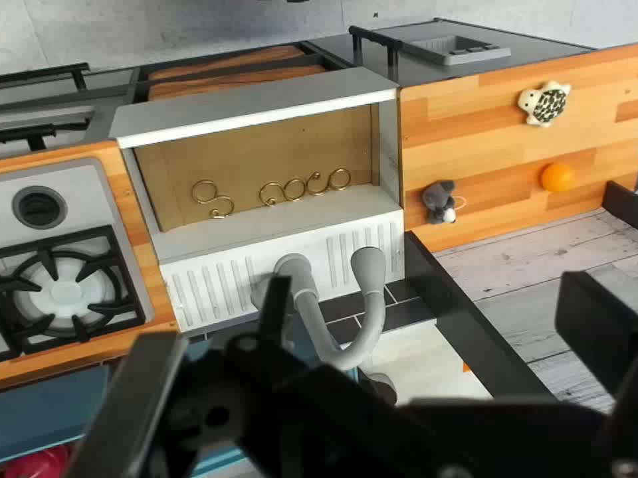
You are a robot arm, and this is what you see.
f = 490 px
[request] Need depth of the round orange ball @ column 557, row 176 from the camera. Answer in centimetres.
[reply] 68.2 cm
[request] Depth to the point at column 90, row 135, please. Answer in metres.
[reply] 0.565 m
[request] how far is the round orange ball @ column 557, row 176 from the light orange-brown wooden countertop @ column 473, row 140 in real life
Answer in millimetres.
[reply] 155 mm
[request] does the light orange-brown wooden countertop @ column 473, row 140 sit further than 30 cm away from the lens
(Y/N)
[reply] Y
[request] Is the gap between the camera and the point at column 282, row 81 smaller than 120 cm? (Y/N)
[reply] Y
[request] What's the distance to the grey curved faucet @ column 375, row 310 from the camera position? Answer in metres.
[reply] 0.480 m
